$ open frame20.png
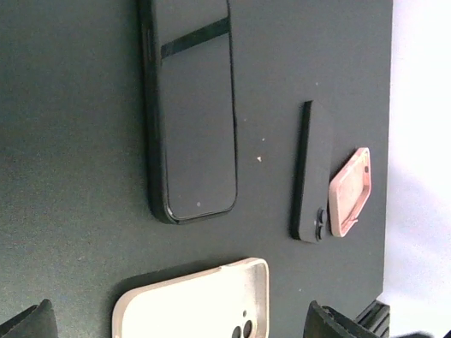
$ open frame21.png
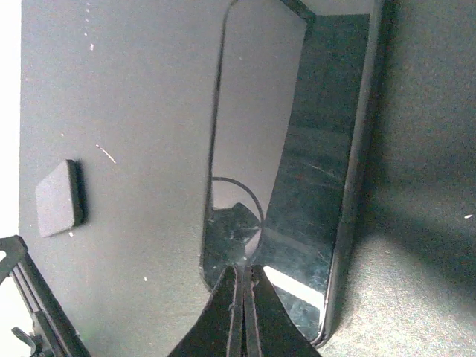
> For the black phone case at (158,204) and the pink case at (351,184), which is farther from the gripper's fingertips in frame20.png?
The pink case
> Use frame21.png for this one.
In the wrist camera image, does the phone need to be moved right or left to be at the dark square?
Left
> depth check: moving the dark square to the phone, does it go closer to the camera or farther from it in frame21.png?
Closer
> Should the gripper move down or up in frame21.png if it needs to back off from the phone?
Down
